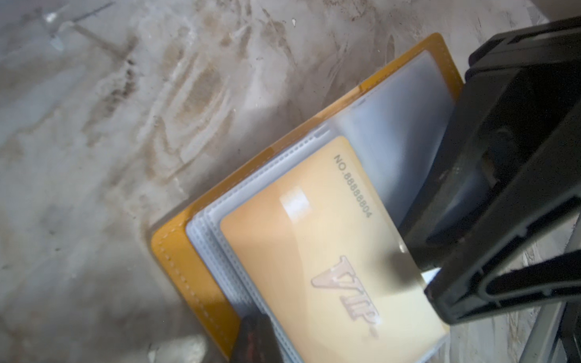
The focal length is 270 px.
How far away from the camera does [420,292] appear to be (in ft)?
0.358

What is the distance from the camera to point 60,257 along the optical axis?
6.8cm

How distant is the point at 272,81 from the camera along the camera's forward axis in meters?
0.129

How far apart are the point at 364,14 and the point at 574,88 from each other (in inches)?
5.02

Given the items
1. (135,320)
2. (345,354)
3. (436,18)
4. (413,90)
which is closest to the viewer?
(135,320)

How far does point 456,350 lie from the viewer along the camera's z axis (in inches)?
7.39

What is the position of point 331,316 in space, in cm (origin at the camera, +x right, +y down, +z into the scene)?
(1.4, 4.5, 9.8)

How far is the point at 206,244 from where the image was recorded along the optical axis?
0.086 metres

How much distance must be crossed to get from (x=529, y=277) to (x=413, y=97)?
2.76 inches

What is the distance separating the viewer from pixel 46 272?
6.6cm

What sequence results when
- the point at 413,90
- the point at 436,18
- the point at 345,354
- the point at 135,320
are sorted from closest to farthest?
the point at 135,320, the point at 345,354, the point at 413,90, the point at 436,18

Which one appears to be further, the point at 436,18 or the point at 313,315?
the point at 436,18

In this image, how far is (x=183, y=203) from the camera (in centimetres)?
9.2

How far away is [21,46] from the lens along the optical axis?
69mm

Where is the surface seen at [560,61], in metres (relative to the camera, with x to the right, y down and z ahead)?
(0.084, -0.036, 0.098)

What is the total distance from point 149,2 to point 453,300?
0.146 m

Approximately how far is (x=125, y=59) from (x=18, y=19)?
29 mm

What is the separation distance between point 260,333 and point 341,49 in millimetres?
151

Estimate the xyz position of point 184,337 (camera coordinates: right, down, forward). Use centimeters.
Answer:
(-3.6, 4.9, 8.5)

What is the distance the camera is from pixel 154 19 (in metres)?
0.097

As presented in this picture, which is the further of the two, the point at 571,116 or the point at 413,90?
the point at 413,90

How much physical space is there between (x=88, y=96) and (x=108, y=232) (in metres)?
0.042

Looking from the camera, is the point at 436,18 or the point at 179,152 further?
the point at 436,18
